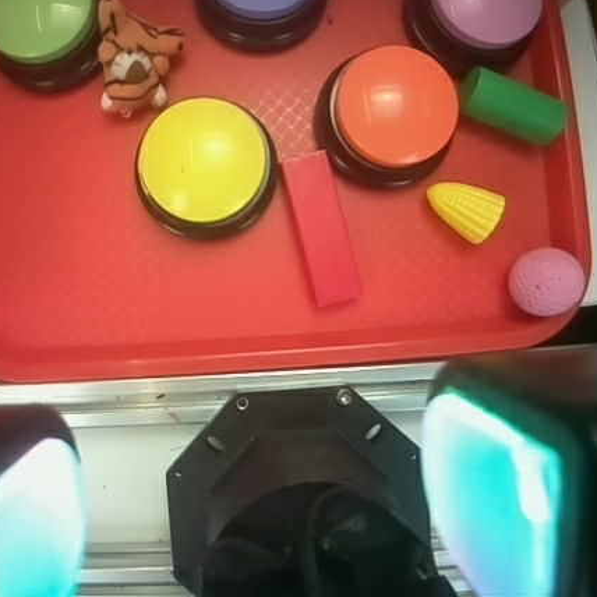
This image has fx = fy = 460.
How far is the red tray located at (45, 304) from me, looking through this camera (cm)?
29.0
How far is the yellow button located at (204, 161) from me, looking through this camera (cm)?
25.6
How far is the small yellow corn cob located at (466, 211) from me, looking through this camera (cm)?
26.9
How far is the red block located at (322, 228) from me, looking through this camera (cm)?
28.0
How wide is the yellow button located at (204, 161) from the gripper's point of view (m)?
0.081
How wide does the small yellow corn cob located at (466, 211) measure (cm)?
2.8
